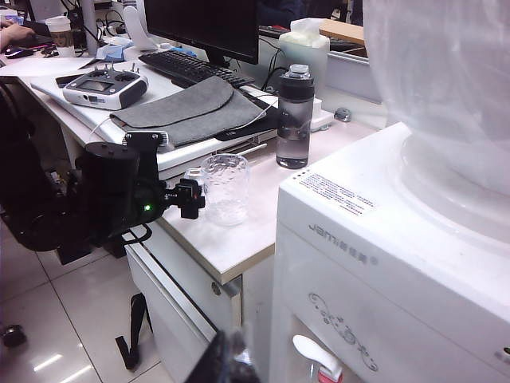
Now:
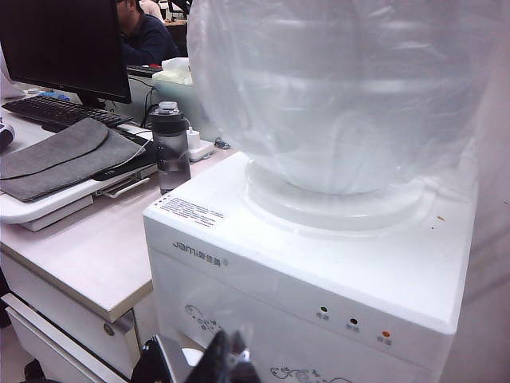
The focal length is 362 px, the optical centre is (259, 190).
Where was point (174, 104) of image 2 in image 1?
[306, 67]
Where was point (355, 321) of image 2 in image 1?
out of view
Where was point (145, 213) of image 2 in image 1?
[282, 186]
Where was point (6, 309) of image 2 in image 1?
[125, 246]
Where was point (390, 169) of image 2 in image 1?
out of view
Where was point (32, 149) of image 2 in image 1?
[162, 102]
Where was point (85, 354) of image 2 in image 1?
[189, 304]
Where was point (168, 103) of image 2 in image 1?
[300, 66]
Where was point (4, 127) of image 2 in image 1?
[140, 77]
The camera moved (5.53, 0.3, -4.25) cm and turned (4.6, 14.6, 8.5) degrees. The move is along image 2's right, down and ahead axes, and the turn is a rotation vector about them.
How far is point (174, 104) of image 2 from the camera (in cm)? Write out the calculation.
Same point in image 1: (306, 67)
Lens distortion: small
Corrected for the turn = (306, 67) rotated by (-4.6, -14.6, -8.5) degrees = (197, 99)
Parallax in x = 197 − 174 = 23 px
Pixels from centre = 197 − 259 = -62 px
Depth = (focal length × move right − pixels from centre × move ahead) / parallax = (362 × 5.53 − (-62) × (-4.25)) / 23 = (2001.86 − 263.5) / 23 = 1738.36 / 23 = 75.6 cm
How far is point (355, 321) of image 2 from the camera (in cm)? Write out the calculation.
Same point in image 1: out of view, so can't triangulate
Depth ≈ 27.8 cm
